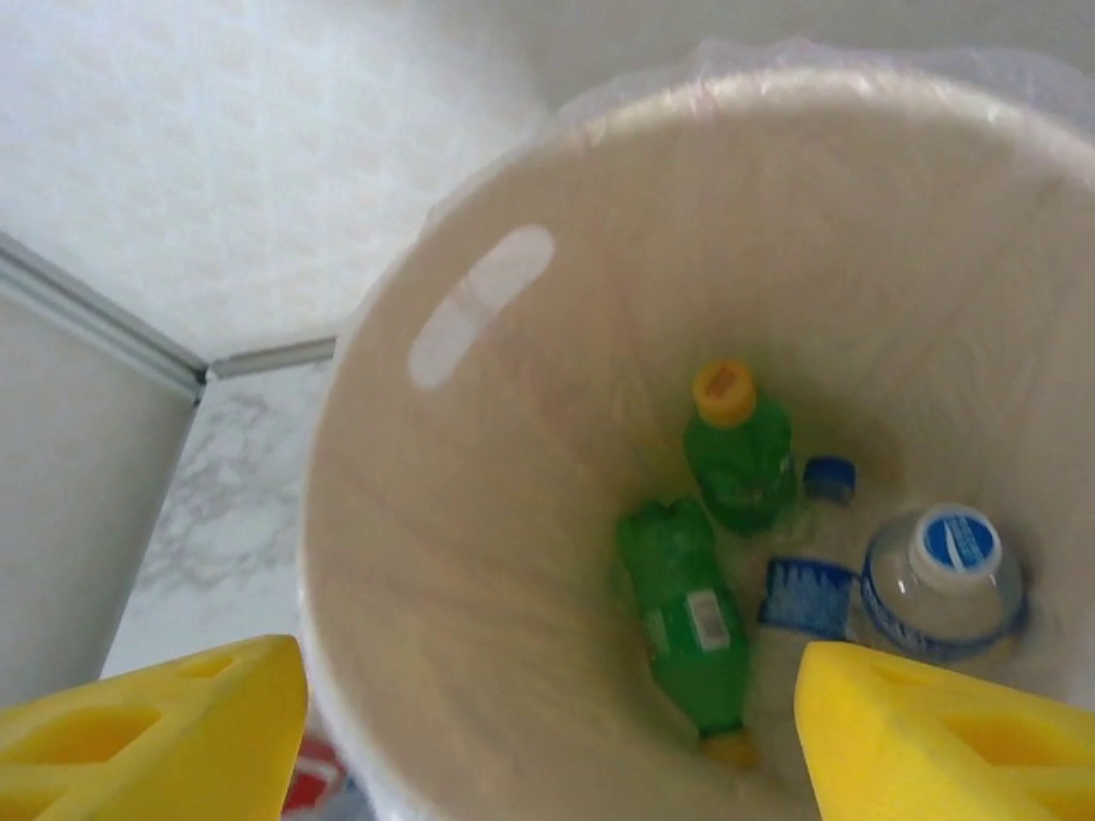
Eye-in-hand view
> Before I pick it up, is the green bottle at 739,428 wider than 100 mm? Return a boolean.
False
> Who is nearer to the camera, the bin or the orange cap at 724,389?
The bin.
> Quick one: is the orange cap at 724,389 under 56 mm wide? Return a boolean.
True
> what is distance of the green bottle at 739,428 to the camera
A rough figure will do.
Roughly 361 mm.
